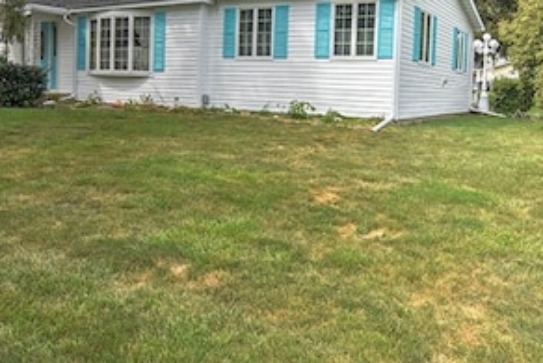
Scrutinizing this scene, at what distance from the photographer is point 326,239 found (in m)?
4.25

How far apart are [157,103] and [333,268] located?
489 inches

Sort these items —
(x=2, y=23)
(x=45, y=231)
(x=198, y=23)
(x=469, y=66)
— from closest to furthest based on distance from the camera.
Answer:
1. (x=45, y=231)
2. (x=2, y=23)
3. (x=198, y=23)
4. (x=469, y=66)

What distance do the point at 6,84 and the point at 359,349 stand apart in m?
14.2

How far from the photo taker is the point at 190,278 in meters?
3.45

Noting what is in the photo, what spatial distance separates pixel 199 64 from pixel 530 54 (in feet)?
35.4

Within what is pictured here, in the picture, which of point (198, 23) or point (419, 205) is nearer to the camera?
point (419, 205)

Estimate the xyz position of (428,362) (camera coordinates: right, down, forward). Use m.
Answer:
(0.71, 0.80, 2.58)

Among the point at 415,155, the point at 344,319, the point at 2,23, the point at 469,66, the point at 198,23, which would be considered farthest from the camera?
the point at 469,66

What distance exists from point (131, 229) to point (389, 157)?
462 cm

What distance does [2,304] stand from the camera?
119 inches

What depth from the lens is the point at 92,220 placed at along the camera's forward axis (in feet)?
14.9

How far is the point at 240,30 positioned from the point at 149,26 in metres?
2.82

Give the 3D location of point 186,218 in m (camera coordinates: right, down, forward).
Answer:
(-0.69, 0.29, 4.62)

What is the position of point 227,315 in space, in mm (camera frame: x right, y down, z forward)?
(-225, 680, 2974)

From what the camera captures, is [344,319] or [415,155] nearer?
[344,319]

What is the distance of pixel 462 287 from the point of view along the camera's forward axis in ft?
11.2

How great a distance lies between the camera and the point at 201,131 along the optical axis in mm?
10046

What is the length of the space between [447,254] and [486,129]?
30.4 feet

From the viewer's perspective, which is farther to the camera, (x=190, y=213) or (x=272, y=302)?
(x=190, y=213)

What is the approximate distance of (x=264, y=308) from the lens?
307cm

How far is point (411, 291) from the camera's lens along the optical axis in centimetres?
334

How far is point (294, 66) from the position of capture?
44.0 feet
